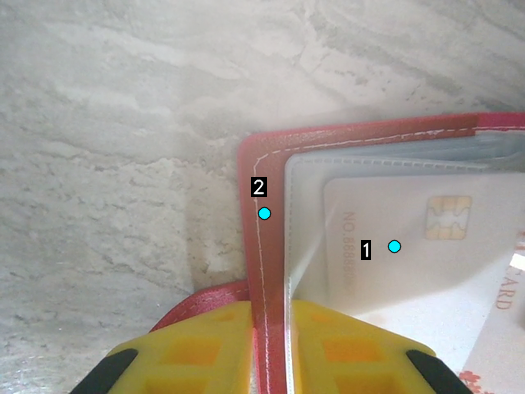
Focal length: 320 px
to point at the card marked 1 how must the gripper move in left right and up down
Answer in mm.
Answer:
Slide 33 mm to the right and 23 mm up.
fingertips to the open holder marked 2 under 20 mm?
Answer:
No
